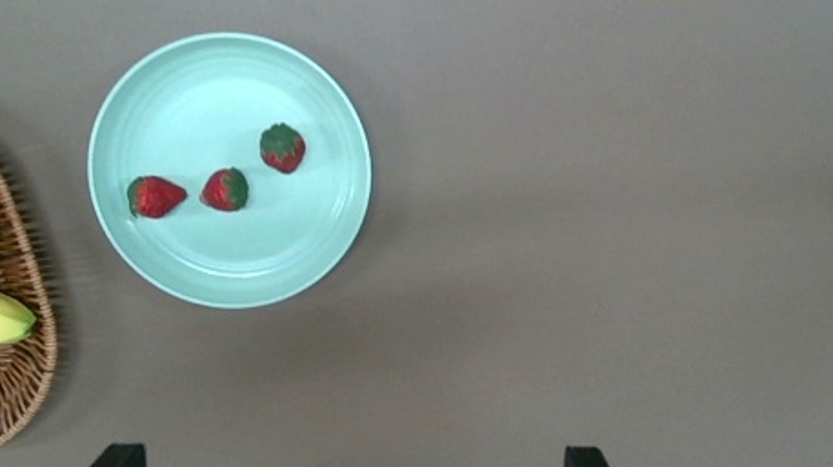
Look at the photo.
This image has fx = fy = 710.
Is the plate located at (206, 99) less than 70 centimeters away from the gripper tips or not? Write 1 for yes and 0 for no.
1
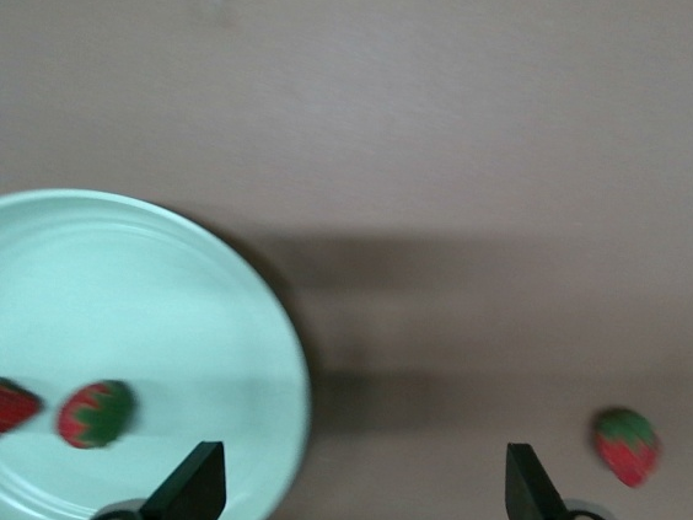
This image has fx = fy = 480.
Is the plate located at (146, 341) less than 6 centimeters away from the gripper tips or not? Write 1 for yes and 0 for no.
0
